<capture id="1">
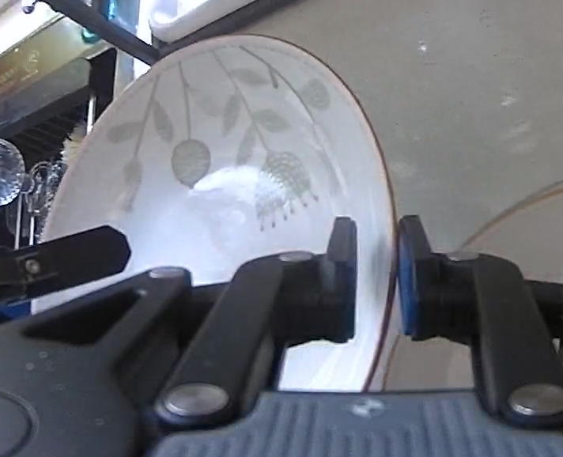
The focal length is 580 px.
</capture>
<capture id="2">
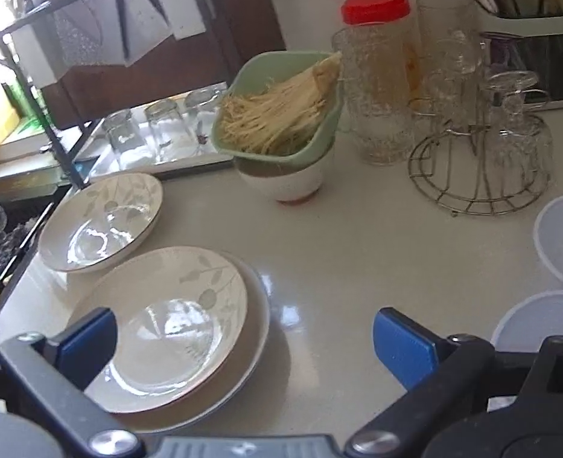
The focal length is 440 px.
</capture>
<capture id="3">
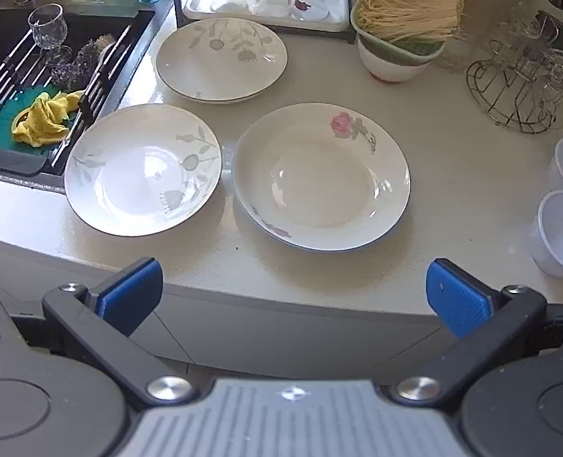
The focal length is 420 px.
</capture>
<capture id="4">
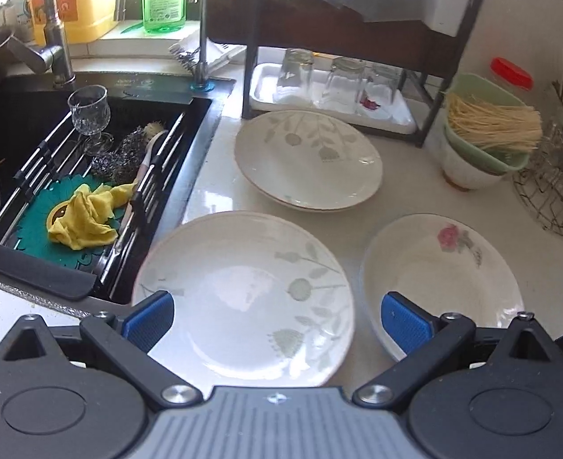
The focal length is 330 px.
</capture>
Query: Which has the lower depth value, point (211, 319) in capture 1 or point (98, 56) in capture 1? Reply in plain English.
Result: Going with point (211, 319) in capture 1.
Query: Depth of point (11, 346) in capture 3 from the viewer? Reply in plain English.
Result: Somewhere near 2.6 in.
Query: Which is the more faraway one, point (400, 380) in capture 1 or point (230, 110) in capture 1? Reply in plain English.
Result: The more distant is point (400, 380) in capture 1.
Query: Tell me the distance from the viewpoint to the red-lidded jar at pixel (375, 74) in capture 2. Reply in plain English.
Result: Roughly 19.0 in.
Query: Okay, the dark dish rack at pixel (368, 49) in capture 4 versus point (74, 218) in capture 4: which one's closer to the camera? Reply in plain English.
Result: Looks like point (74, 218) in capture 4.
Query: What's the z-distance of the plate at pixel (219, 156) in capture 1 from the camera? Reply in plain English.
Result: Around 7.8 in.
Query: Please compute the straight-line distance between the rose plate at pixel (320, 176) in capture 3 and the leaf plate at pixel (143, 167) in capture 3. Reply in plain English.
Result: Best guess: 8.4 in.
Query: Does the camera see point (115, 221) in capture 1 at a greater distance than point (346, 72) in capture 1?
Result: Nope.
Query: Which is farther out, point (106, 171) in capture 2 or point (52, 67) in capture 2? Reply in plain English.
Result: The farther one is point (106, 171) in capture 2.
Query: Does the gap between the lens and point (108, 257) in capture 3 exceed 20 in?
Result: Nope.
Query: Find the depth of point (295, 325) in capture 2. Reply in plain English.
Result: Roughly 15.3 in from the viewpoint.
